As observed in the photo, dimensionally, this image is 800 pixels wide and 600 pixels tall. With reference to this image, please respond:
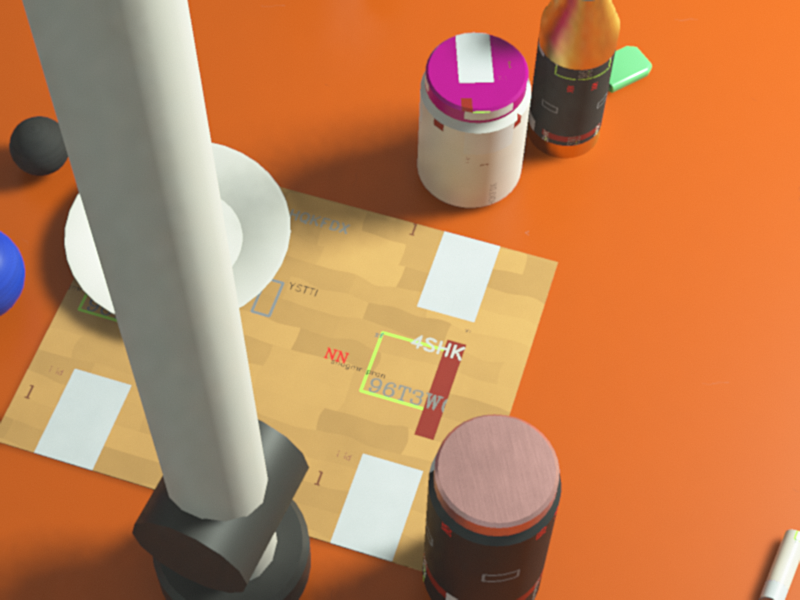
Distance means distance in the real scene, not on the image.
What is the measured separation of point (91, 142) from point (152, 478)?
47.5 cm

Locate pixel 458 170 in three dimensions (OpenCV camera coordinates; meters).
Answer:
(0.041, -0.090, 1.099)

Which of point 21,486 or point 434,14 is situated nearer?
point 21,486

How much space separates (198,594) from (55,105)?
0.440m

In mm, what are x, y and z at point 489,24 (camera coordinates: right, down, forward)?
(70, -214, 1233)

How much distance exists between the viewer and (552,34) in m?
1.068

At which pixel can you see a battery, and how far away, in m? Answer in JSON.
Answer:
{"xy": [783, 567], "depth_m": 0.985}

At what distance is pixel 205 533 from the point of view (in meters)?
0.864

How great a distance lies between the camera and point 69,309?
1091 mm

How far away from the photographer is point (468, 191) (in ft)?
3.668

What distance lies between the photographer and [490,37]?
3.539 ft

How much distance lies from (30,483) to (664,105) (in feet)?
1.766

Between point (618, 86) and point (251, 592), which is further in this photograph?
point (618, 86)

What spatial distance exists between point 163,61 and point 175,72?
0.011 meters

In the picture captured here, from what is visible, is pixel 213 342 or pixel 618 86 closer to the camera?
pixel 213 342

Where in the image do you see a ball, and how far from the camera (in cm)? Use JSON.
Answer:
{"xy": [38, 146], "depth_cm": 111.9}

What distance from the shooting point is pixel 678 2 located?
1.247 metres

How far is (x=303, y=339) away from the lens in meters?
1.081

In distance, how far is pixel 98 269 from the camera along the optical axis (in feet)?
3.592
